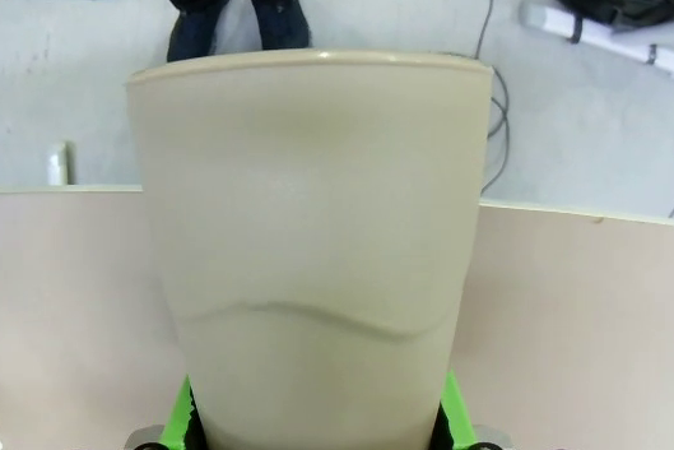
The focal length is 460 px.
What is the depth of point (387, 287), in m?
0.08
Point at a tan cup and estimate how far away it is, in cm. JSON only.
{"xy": [312, 179], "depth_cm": 6.8}
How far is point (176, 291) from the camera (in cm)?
9.1
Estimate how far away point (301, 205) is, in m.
0.07
